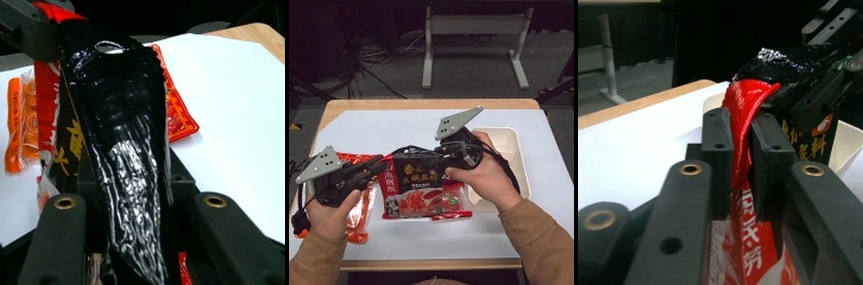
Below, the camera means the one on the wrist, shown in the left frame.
How far off is the packet at pixel <118, 100> from whoever took this picture? Use cm. Digits only.
Answer:
8.1
Checking: how far is pixel <155, 94> from my camera right now? Use cm. Digits only.
Answer:
8.6
Which one is less deep in the scene, pixel <116, 273> or pixel <33, 101>?
Answer:
pixel <116, 273>
If you measured straight from the packet at pixel <118, 100> to pixel <155, 94> with a ruler, what would you get? Use cm. Digits only.
Answer:
1.3
Depth to pixel <63, 18>, please. Use cm. Digits only.
Answer:
11.0
